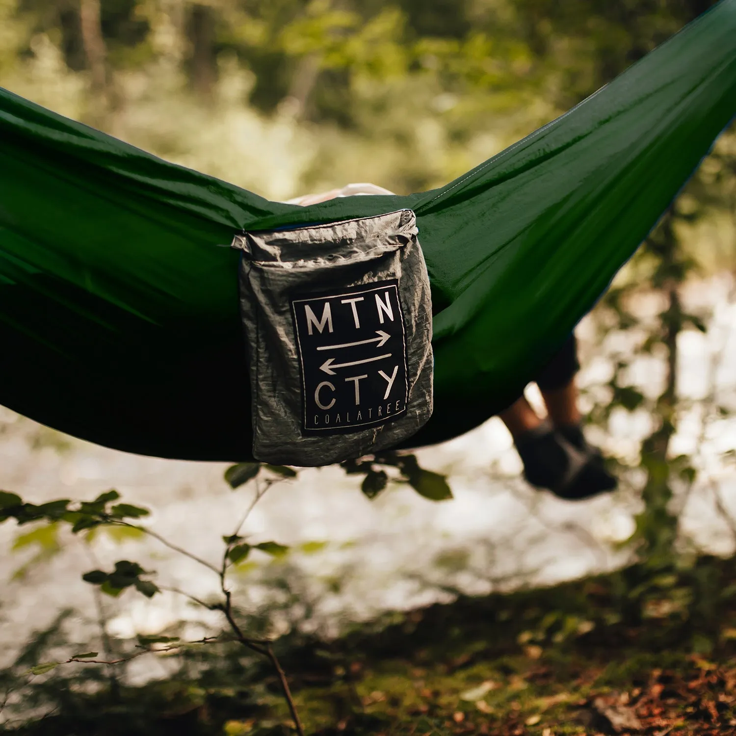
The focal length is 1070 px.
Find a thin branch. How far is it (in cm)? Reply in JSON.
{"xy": [144, 651], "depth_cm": 111.8}
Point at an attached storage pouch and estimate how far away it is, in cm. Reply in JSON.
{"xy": [336, 338], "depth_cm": 105.4}
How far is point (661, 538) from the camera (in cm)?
165.4
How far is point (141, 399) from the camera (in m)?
1.08
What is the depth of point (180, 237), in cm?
105.3
